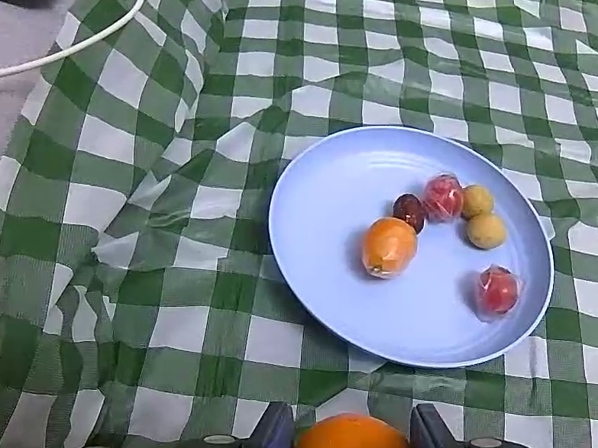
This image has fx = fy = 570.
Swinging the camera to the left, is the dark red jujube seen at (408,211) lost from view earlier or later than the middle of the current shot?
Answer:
Earlier.
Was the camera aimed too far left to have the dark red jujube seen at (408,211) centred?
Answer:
Yes.
